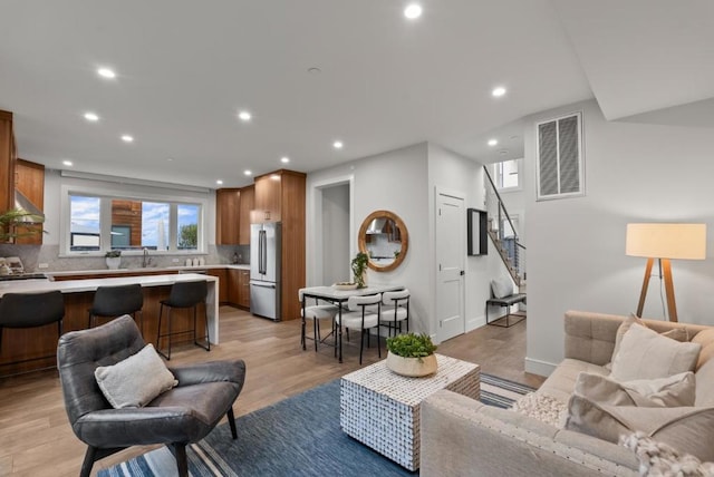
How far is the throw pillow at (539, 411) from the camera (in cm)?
189.3
